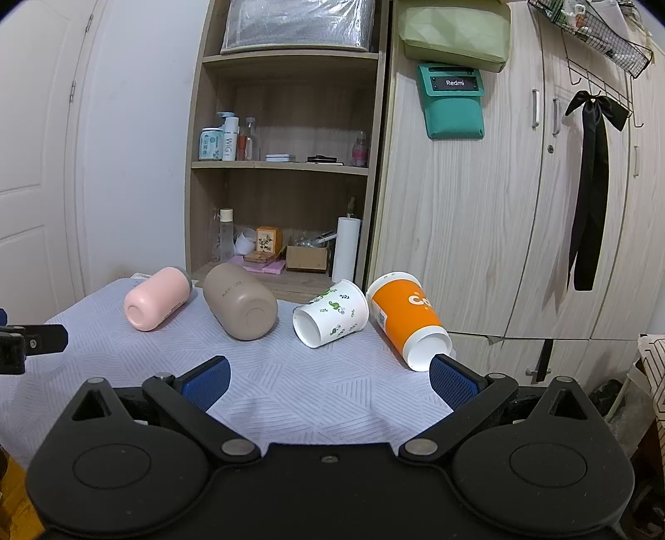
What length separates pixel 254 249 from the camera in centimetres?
98.2

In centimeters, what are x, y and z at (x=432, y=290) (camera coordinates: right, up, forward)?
(24.3, -0.7, 71.4)

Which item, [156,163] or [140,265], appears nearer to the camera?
[156,163]

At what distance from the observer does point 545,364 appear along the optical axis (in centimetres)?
75.8

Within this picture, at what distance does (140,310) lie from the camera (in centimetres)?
34.3

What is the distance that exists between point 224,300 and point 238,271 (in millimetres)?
57

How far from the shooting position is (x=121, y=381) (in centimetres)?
26.3

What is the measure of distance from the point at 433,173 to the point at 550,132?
0.347 meters

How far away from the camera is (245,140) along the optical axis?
767mm

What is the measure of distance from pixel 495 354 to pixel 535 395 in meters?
0.803

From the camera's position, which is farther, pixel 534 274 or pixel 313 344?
pixel 534 274

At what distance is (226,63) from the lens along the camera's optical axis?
0.637 metres

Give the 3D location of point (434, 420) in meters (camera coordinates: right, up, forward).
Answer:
(0.104, -0.133, 0.277)

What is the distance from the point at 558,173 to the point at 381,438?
0.740 meters

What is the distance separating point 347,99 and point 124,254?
3.811ft

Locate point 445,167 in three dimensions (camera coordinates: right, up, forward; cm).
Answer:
(25.2, 26.4, 61.2)

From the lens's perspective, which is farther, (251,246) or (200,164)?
(251,246)

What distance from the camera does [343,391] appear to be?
310 mm

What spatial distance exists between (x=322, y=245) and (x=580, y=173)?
0.767 meters

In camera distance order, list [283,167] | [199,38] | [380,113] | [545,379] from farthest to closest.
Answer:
[199,38], [545,379], [283,167], [380,113]

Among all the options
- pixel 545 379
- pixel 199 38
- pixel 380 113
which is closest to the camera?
pixel 380 113

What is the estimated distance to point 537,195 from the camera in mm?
604

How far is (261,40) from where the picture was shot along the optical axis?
1.879 feet
